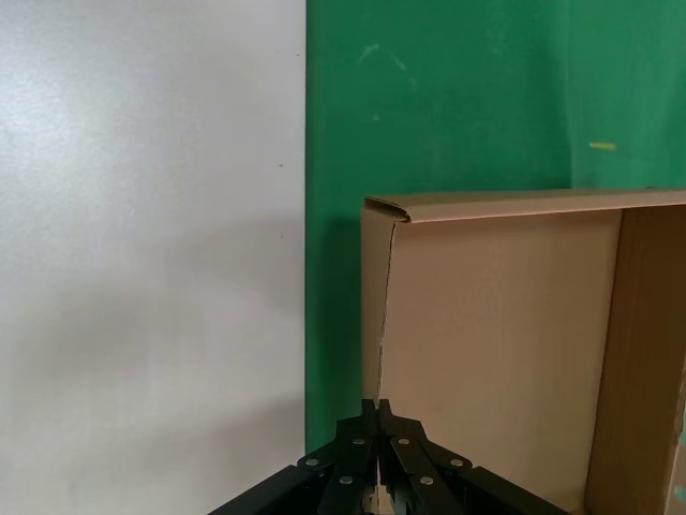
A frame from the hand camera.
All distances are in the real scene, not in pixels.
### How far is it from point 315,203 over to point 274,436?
14.0 cm

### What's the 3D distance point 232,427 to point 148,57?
19.5 cm

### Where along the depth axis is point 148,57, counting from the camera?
19.5 cm

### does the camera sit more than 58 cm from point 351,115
no

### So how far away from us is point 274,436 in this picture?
24.8 cm

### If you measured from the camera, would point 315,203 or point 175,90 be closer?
point 175,90

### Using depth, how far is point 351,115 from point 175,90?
10.3 cm

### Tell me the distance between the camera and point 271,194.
23.6 cm

